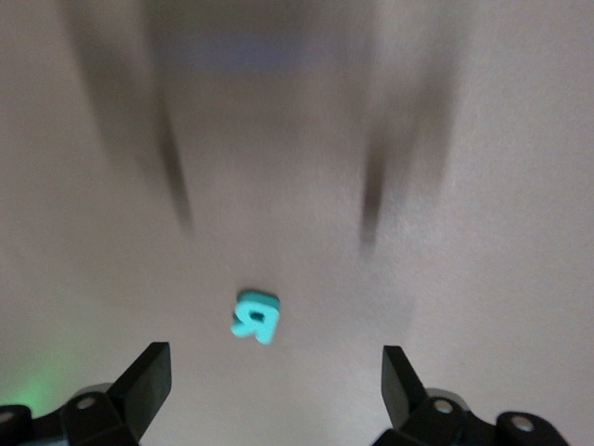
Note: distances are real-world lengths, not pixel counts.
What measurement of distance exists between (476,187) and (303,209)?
79mm

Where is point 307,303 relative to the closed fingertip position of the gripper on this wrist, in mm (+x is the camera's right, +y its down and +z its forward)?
(15, -17, 49)

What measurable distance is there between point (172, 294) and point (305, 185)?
0.385 feet

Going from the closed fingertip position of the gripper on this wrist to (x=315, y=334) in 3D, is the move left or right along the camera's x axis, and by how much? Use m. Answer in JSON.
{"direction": "right", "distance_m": 0.020}

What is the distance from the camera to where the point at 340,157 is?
0.160m

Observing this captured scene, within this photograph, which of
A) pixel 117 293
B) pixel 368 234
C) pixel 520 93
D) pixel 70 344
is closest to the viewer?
pixel 520 93

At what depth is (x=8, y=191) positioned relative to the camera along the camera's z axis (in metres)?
0.198

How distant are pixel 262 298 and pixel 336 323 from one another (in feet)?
0.158

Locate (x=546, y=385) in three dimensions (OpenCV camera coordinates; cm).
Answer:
(15.4, 9.9, 22.3)

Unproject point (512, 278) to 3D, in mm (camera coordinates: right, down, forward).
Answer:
(109, 26, 182)

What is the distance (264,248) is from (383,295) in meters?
0.072

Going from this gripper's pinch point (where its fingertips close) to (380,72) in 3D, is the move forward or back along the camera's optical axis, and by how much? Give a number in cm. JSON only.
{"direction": "back", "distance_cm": 2.6}

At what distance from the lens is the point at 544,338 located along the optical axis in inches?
7.96

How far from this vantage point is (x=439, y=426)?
9.6 centimetres

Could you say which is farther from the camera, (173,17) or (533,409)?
(533,409)

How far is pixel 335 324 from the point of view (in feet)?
0.723

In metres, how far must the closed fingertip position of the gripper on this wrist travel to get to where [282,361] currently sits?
0.090

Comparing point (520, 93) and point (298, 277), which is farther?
point (298, 277)

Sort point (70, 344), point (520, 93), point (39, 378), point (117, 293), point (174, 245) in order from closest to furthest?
point (520, 93) < point (174, 245) < point (117, 293) < point (70, 344) < point (39, 378)

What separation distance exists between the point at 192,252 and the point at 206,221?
0.025 m

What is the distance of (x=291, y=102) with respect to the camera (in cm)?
15.0

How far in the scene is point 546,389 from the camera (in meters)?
0.226

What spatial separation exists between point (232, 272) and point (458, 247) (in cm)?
12.2

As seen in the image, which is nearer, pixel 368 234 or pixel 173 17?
pixel 173 17

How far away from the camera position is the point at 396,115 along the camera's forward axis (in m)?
0.147

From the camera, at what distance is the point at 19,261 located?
0.230 meters

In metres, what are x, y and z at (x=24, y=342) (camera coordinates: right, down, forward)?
(-0.218, 0.091, 0.282)
